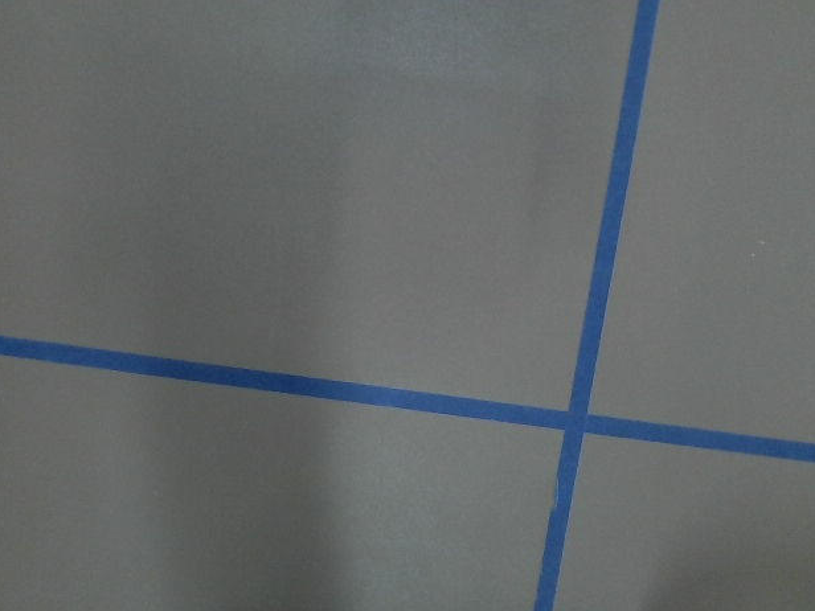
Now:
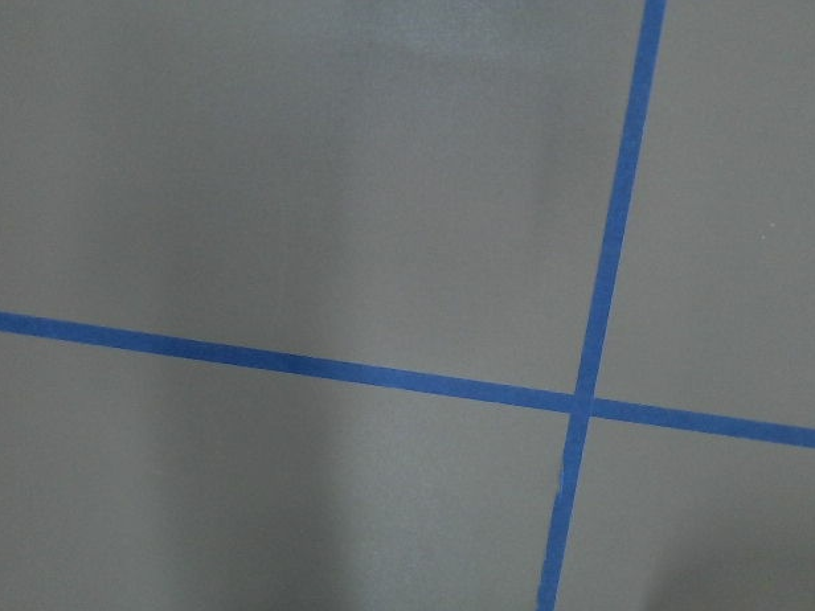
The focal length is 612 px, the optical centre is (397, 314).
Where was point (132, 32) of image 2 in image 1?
[126, 56]
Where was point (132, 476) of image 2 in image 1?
[130, 497]
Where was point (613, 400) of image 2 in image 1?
[606, 416]
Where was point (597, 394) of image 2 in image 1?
[591, 411]
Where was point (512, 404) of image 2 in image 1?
[507, 421]
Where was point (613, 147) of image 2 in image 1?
[604, 167]
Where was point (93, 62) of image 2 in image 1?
[86, 87]
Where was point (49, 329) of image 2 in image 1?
[45, 353]
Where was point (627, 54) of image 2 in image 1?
[617, 75]
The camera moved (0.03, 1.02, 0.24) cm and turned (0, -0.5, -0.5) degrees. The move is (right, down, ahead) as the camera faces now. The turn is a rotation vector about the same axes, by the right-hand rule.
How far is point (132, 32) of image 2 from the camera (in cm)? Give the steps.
Same point in image 1: (126, 56)
Lens distortion: small
Corrected for the turn = (126, 56) rotated by (0, 0.5, 0.5) degrees = (135, 55)
Parallax in y = 55 − 32 = 23 px
Pixels from centre = 55 − 314 = -259 px
Depth = (focal length × move down − pixels from centre × move ahead) ÷ parallax = (612 × 1.02 − (-259) × 0.24) ÷ 23 = (624.24 − (-62.16)) ÷ 23 = 686.4 ÷ 23 = 29.8 cm
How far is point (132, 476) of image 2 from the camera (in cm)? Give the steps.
Same point in image 1: (130, 497)
Lens distortion: small
Corrected for the turn = (130, 497) rotated by (0, 0.5, 0.5) degrees = (135, 494)
Parallax in y = 494 − 476 = 18 px
Pixels from centre = 494 − 314 = 180 px
Depth = (focal length × move down − pixels from centre × move ahead) ÷ parallax = (612 × 1.02 − 180 × 0.24) ÷ 18 = (624.24 − 43.2) ÷ 18 = 581.04 ÷ 18 = 32.3 cm
